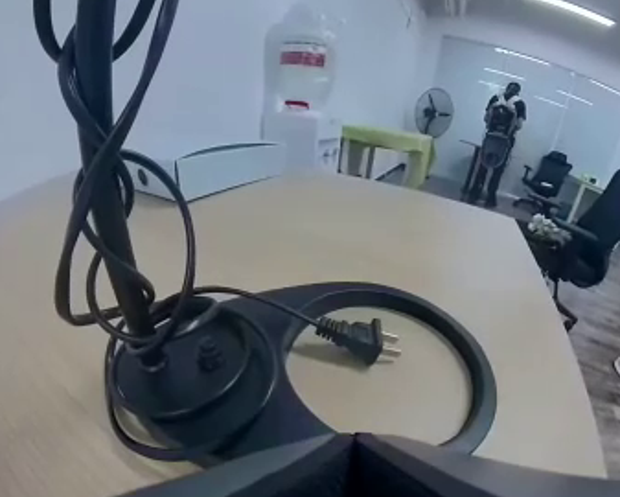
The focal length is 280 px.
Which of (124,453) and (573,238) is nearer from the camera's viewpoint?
(124,453)

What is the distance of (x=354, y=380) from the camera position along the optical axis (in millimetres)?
145

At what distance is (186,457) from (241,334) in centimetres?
6.5

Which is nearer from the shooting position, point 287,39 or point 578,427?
point 578,427

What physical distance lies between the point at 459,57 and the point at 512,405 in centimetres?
507.7

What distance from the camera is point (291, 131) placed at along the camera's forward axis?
1251 mm

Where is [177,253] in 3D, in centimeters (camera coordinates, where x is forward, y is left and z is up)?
(26.6, 13.0, -0.2)

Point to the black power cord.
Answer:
[103, 115]

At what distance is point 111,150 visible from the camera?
7.4 cm

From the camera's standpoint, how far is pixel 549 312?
0.21m

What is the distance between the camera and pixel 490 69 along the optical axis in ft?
11.14

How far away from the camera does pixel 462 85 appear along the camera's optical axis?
369.2cm

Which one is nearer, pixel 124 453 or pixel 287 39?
pixel 124 453

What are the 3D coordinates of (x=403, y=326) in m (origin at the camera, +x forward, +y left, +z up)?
(0.185, -0.067, -0.055)

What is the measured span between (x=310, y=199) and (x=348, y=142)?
1800mm

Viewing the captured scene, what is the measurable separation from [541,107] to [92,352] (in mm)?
5163

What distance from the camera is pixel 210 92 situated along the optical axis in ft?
3.23

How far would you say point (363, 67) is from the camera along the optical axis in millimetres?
2094
